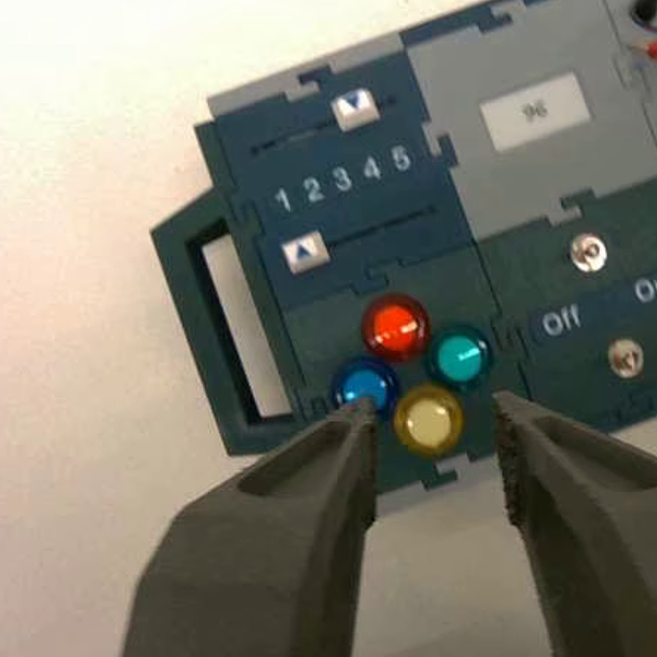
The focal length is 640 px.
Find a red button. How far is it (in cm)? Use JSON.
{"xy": [394, 321], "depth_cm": 30.0}
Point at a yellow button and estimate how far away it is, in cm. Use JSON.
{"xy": [429, 420], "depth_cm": 30.0}
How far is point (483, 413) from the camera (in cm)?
30.8
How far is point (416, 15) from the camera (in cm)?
39.8
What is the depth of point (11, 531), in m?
0.40
